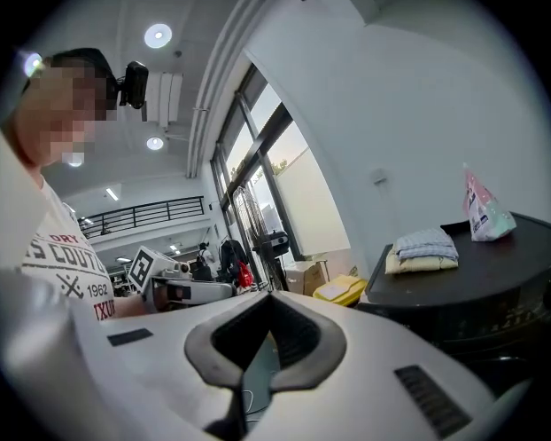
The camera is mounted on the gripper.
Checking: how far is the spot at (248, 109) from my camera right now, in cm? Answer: Close to 220.5 cm.
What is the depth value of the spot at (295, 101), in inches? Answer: I'd say 41.4 in.
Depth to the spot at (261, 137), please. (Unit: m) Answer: Somewhere near 1.898 m.
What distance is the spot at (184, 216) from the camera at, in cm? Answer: Approximately 380.3 cm.
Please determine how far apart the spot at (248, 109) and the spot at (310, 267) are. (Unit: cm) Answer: They're about 296.7 cm apart.
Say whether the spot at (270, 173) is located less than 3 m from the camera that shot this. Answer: Yes.
